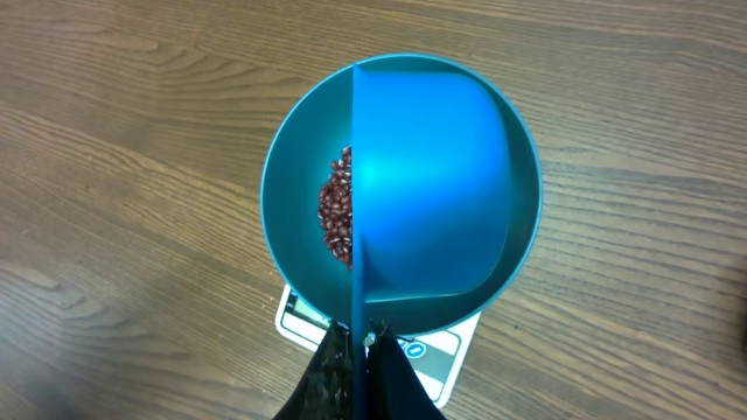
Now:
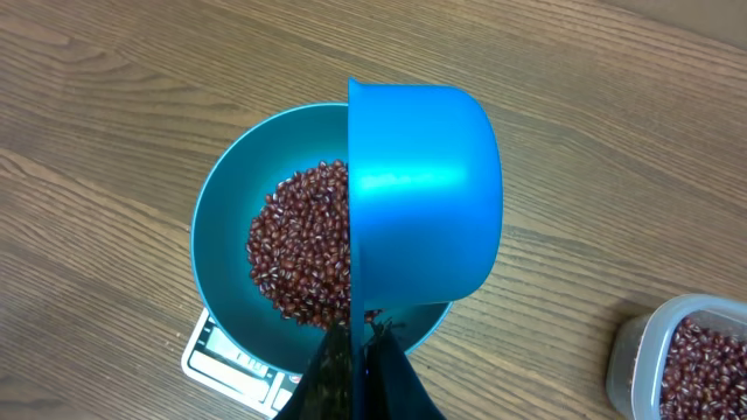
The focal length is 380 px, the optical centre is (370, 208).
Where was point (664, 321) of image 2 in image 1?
out of view
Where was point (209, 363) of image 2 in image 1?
[299, 323]
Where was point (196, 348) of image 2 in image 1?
[286, 310]
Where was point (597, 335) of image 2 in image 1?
[731, 290]
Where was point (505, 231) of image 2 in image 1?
[600, 175]
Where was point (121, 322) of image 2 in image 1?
[225, 289]
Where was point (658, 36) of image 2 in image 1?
out of view
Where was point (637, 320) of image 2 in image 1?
out of view
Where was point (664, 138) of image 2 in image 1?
out of view
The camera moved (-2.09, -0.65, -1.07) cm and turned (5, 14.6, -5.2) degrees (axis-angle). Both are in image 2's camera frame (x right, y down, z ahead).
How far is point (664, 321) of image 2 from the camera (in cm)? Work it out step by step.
In image 1: out of view, so can't triangulate
Depth: about 24.6 cm
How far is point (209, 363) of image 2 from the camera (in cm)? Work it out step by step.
In image 1: (299, 323)
Lens distortion: small
Corrected for the turn = (299, 323) rotated by (-5, -14.6, 5.2) degrees = (174, 360)
Shift in x = 174 - 209 = -35 px
Pixels from centre = 174 - 370 = -196 px
Depth = (focal length * move right - pixels from centre * move ahead) / shift = (380 * (-2.09) - (-196) * (-1.07)) / (-35) = (-794.2 - 209.72) / (-35) = -1003.92 / (-35) = 28.7 cm
